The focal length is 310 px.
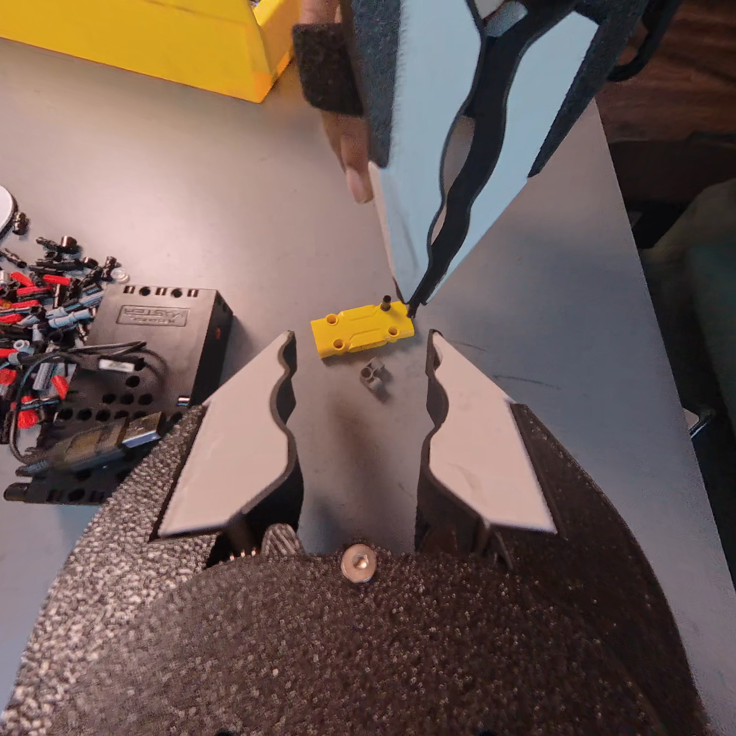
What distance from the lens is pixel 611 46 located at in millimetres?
97

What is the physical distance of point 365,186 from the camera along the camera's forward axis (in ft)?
0.418

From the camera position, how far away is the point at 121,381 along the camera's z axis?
143 mm

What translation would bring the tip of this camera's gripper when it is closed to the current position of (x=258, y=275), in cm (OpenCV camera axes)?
(-6.9, -4.5, 4.3)

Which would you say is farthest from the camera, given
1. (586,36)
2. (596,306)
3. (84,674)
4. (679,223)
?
(679,223)

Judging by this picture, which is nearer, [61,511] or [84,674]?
[84,674]

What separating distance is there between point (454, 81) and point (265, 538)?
0.129 metres

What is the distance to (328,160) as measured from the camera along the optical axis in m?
0.234

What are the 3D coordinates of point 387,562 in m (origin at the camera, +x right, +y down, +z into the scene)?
(0.003, 0.033, 0.053)

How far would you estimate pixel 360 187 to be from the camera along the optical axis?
0.128 meters

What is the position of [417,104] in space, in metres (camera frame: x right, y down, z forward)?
(0.015, -0.078, 0.092)

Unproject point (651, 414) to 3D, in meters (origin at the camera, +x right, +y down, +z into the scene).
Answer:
(0.158, 0.026, 0.173)

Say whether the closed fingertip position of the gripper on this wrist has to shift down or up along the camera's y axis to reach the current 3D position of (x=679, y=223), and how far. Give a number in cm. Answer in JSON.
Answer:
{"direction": "up", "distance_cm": 9.2}

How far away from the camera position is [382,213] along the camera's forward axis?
12.0cm

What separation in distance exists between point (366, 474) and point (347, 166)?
13.9cm

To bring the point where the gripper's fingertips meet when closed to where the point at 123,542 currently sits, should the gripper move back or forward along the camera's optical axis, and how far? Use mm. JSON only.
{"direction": "back", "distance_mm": 94}

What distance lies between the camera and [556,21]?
8.8cm

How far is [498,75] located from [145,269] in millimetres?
207

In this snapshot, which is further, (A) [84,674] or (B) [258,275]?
(B) [258,275]

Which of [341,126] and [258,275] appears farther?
[258,275]

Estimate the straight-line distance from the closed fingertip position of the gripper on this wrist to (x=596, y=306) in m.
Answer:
0.154

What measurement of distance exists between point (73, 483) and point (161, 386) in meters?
0.049

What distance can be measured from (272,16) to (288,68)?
68 millimetres

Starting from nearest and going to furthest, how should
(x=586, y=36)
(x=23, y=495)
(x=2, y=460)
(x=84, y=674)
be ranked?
(x=84, y=674), (x=586, y=36), (x=23, y=495), (x=2, y=460)

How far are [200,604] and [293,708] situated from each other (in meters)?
0.020

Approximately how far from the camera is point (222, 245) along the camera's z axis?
20.3cm

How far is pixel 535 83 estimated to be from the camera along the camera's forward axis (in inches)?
3.82
